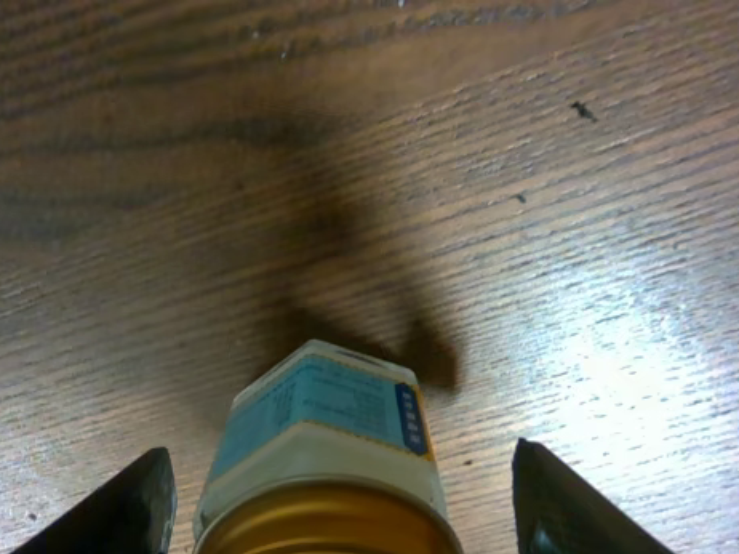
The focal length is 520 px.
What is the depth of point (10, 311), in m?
0.11
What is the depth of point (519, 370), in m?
0.11
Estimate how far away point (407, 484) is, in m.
0.07
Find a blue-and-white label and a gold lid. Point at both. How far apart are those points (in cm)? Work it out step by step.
Blue-and-white label: at (325, 393), depth ≈ 8.8 cm
Gold lid: at (319, 527), depth ≈ 6.7 cm
Offset across the image ≈ 1.3 cm
Depth offset = 8.8 - 6.7 = 2.1 cm
Straight-line distance = √(offset across the image² + depth offset²) = √(1.3² + 2.1²) = 2.5 cm
